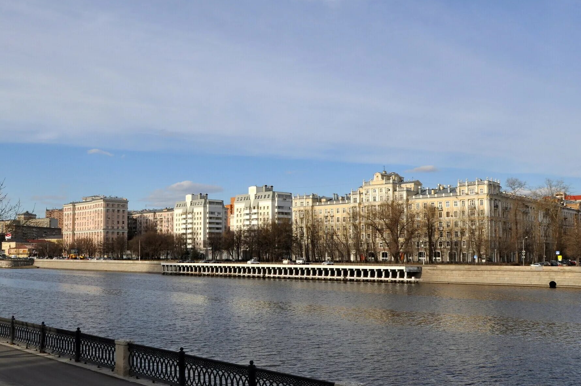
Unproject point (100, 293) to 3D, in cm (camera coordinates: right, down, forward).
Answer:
(-2290, 1211, 6886)

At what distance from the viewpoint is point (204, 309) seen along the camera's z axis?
5118cm

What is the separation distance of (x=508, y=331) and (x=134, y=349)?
2793 cm

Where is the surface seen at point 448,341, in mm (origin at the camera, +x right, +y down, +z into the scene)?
(8699, 8237, 32637)

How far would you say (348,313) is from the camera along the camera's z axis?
154 feet

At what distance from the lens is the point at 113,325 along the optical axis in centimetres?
3895

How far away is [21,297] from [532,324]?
5127 centimetres

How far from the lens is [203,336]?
34243 mm

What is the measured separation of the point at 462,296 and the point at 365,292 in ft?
43.6

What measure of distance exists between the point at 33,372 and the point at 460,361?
61.6 feet

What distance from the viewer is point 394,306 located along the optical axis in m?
53.7

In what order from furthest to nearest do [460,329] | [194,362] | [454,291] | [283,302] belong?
[454,291] > [283,302] > [460,329] > [194,362]

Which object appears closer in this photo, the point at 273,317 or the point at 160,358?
the point at 160,358

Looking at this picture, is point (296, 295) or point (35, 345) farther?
point (296, 295)

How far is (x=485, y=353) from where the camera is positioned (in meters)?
29.5

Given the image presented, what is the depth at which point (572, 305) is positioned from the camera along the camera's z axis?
52.7 metres

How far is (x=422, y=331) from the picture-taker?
3673cm

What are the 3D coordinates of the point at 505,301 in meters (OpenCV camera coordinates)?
(20.45, 10.40, 56.80)

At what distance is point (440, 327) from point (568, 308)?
17.8 m

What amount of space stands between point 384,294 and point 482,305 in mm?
17038

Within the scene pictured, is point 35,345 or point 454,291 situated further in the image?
point 454,291

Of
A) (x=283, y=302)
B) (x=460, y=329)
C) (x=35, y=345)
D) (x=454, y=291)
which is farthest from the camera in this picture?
(x=454, y=291)

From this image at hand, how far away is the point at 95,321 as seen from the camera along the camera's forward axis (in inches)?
1624
